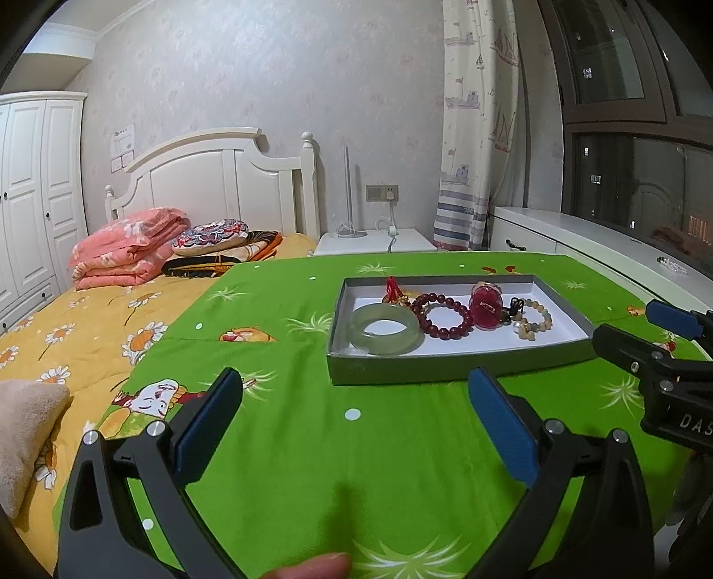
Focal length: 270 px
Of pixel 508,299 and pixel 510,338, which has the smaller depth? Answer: Pixel 510,338.
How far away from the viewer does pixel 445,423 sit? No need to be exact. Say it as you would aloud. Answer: Eighteen centimetres.
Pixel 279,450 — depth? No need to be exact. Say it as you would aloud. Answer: Seventeen centimetres.
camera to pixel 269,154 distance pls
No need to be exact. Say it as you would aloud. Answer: One hundred thirty centimetres.
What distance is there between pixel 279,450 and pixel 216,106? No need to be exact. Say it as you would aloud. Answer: One hundred seventy-one centimetres.
